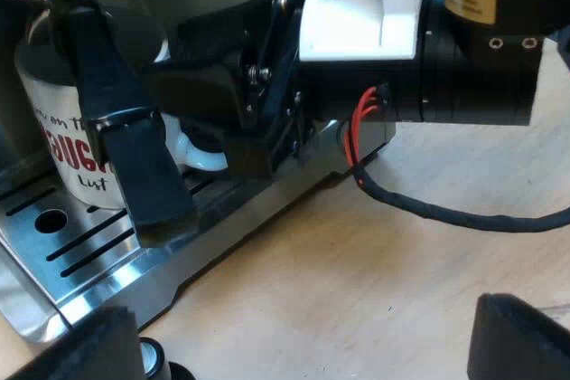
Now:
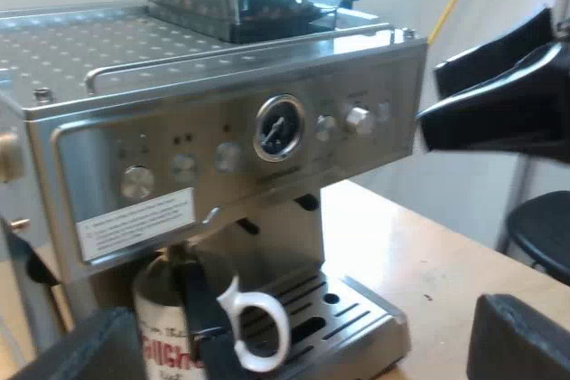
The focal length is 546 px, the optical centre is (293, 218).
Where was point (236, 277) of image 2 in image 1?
[165, 41]
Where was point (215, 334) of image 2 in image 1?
[129, 119]
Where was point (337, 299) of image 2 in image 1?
hidden
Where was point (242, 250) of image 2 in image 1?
[175, 10]
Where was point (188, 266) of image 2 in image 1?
[80, 18]
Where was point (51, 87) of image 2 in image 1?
out of view
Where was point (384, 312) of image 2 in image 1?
hidden
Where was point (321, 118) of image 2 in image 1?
out of view
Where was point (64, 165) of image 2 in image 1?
out of view
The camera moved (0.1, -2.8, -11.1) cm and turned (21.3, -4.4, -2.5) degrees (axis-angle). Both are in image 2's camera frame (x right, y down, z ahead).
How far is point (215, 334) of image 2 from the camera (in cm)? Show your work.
In image 1: (129, 119)
Lens distortion: small
With the camera's turn undone = (129, 119) rotated by (-21.3, 4.4, 2.5) degrees = (174, 318)
Disparity in x = 174 − 215 = -41 px
Pixels from centre = 174 − 293 = -119 px
Depth = (focal length × move right − pixels from centre × move ahead) / disparity = (546 × 0.1 − (-119) × (-11.1)) / (-41) = (54.6 − 1320.9) / (-41) = -1266.3 / (-41) = 30.9 cm
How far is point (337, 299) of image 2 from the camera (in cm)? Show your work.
In image 1: hidden, so can't triangulate
Estimated depth ≈ 57.2 cm
